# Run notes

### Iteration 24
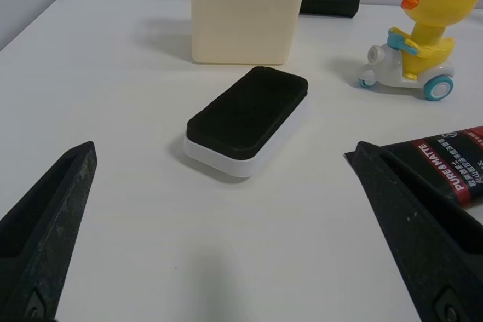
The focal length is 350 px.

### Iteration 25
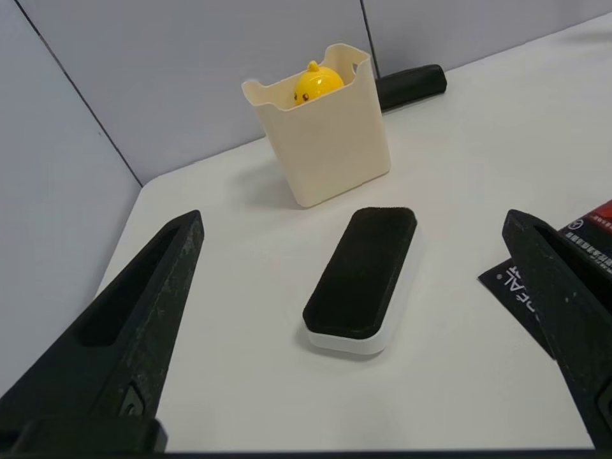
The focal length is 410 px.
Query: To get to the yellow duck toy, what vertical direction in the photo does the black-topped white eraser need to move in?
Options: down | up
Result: up
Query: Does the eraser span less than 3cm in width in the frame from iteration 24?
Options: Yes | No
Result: No
